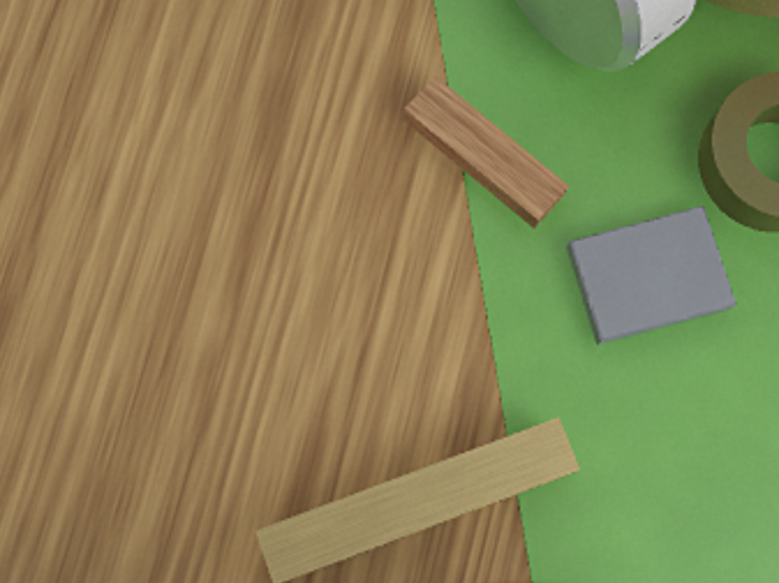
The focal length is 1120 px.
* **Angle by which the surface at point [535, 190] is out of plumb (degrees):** 90°
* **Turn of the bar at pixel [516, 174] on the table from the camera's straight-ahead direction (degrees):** 51°
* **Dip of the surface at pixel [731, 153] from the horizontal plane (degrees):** 0°
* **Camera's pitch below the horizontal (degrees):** 76°
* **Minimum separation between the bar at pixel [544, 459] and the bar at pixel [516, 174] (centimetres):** 7.6 centimeters
